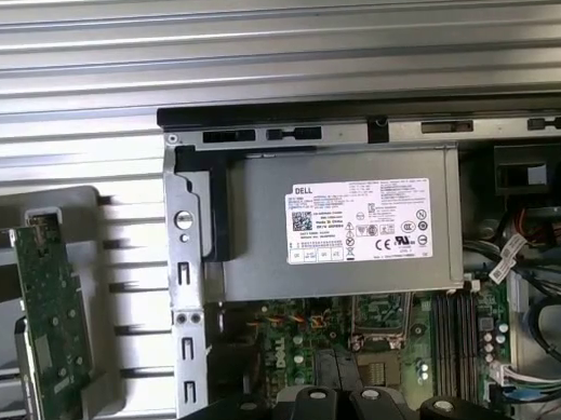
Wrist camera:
Q: How far from the camera would you say the motherboard at column 292, row 352 is?
[A] 26.1 cm
[B] 51.6 cm
[C] 36.7 cm
A: [C] 36.7 cm
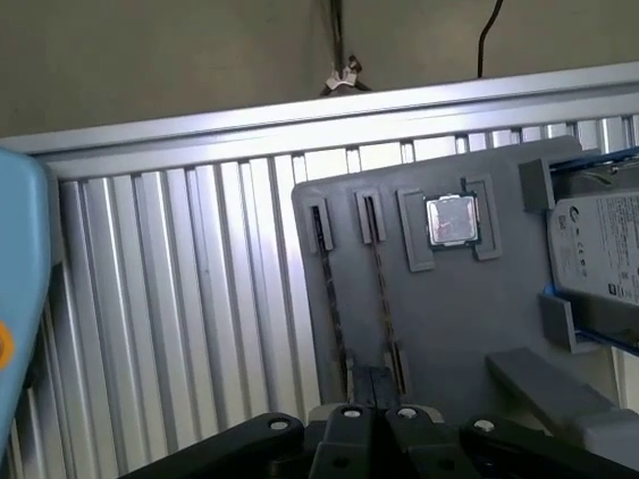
Q: How far from the camera would you say the silver hard drive at column 619, row 242 is?
[A] 36.6 cm
[B] 22.7 cm
A: [B] 22.7 cm
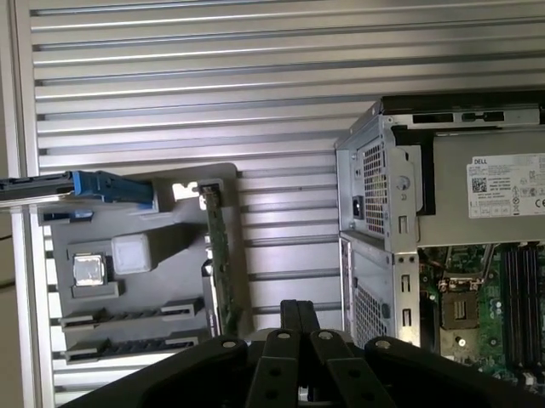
Q: How far from the camera would you say the green card at column 220, row 264 is?
[A] 70.3 cm
[B] 32.6 cm
A: [B] 32.6 cm
